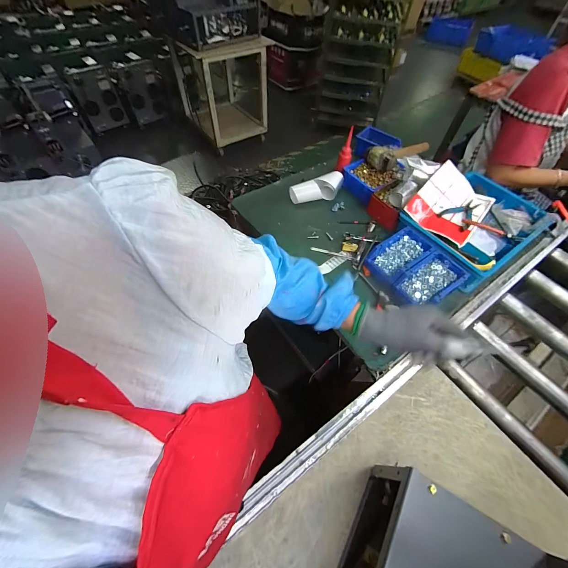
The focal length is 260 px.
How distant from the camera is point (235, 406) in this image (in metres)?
0.235

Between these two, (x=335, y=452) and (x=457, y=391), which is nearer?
(x=335, y=452)

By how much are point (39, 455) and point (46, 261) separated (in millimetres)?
88

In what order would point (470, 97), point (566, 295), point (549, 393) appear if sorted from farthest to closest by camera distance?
point (470, 97)
point (566, 295)
point (549, 393)

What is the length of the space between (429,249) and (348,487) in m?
0.600

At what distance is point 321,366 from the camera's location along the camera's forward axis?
103.6 cm

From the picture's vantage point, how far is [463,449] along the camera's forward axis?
0.541 m

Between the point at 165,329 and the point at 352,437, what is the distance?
525 millimetres

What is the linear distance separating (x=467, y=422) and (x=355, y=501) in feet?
0.960

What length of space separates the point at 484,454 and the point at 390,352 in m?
0.255

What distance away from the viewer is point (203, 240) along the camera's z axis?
0.583ft

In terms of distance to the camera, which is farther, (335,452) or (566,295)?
(566,295)

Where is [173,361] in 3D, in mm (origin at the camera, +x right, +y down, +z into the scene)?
(-70, 49, 167)

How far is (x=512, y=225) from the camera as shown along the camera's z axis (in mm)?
782

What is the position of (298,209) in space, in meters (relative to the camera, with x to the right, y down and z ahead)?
(0.050, -0.252, 0.896)

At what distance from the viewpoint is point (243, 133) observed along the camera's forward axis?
251.4cm

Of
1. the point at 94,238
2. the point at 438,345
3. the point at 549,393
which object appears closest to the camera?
the point at 94,238

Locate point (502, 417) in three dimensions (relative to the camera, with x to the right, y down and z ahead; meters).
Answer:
(0.491, 0.299, 0.594)

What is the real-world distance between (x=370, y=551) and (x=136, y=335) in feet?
1.821

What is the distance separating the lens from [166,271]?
0.504 ft

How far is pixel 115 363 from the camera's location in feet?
0.477

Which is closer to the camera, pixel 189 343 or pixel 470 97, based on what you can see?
pixel 189 343

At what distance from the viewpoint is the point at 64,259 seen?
0.129 metres
